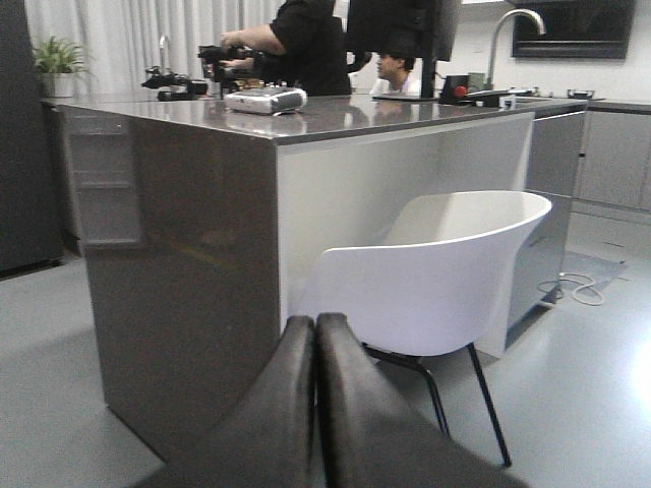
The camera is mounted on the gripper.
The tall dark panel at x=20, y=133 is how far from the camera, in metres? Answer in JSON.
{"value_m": 2.37}
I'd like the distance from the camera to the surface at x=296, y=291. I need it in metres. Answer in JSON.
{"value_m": 1.10}
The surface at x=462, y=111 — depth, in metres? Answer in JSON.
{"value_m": 1.42}
